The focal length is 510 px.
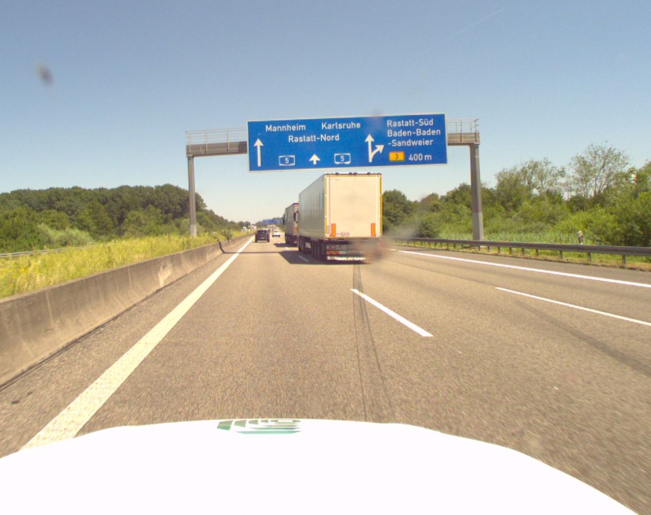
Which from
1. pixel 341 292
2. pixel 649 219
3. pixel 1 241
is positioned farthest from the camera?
pixel 1 241

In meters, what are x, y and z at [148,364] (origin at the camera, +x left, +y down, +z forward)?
(2.08, 1.22, 5.79)

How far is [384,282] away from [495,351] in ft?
28.3

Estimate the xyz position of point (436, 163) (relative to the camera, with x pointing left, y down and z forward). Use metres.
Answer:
(-7.14, -6.29, 35.60)

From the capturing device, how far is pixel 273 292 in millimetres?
12806

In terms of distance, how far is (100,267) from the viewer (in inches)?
379

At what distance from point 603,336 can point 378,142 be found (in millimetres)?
28567

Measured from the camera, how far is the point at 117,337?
7163 millimetres

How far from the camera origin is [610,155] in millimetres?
60312

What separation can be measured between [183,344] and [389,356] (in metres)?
2.71

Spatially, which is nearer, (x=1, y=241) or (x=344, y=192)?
(x=344, y=192)

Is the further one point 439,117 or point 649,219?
point 439,117

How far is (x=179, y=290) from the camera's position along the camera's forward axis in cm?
1301

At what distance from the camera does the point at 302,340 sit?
7.13m

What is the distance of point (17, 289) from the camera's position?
6258mm

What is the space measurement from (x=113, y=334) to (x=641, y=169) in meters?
77.2

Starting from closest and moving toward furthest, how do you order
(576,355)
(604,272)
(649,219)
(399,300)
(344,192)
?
(576,355) → (399,300) → (604,272) → (344,192) → (649,219)

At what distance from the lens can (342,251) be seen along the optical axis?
2206cm

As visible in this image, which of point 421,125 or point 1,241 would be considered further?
point 1,241

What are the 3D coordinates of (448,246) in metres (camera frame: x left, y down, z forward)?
(-8.51, -0.90, 38.70)

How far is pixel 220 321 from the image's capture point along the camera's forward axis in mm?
8692

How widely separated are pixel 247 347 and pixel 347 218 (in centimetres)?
1552

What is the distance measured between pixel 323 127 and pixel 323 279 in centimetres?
2108
